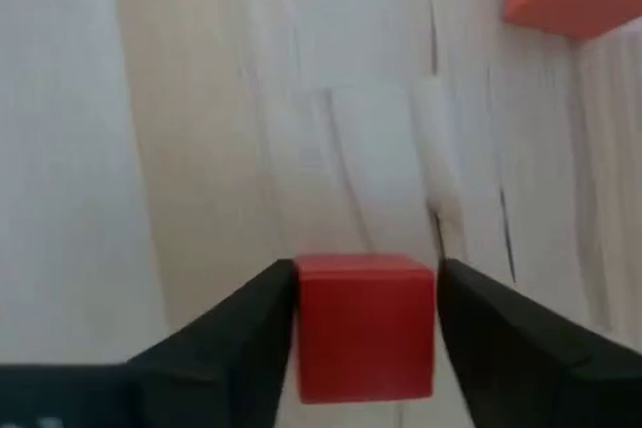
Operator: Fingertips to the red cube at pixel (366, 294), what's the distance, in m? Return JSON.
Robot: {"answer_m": 0.014}
